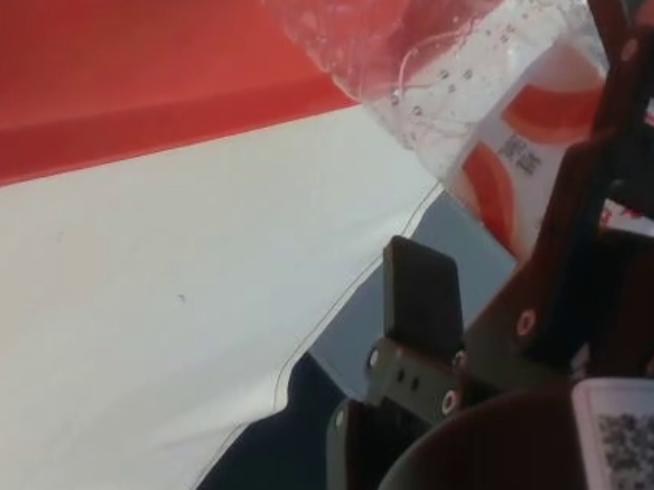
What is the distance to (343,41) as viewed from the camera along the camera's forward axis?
25.2 centimetres

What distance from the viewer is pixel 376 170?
0.578m

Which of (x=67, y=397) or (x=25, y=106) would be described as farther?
(x=67, y=397)

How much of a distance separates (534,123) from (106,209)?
0.209 m

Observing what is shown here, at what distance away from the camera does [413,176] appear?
64.7 centimetres

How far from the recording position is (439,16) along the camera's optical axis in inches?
9.19

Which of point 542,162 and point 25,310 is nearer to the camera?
point 542,162

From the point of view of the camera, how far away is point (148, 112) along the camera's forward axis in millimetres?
336

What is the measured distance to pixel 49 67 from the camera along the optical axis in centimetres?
28.4

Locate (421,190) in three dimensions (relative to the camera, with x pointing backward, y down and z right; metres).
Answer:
(-0.687, -0.040, 0.069)

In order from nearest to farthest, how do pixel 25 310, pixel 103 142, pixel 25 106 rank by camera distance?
pixel 25 106 → pixel 103 142 → pixel 25 310

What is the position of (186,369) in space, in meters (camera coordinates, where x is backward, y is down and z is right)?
(-0.621, 0.081, -0.091)

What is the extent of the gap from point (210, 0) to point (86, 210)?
0.338ft

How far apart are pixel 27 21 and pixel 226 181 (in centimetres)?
18.2

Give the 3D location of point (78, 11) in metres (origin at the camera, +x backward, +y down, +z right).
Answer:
(-0.274, -0.065, -0.069)

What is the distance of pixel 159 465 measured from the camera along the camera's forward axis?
769 mm

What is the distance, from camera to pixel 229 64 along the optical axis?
352 millimetres

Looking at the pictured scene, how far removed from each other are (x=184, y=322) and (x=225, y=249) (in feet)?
0.227

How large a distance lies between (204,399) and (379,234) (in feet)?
0.584

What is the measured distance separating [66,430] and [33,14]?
1.111 feet

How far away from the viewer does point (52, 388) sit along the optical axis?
0.485 m

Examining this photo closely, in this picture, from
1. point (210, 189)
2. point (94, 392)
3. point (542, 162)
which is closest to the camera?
point (542, 162)

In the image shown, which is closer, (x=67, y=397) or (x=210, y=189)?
(x=210, y=189)
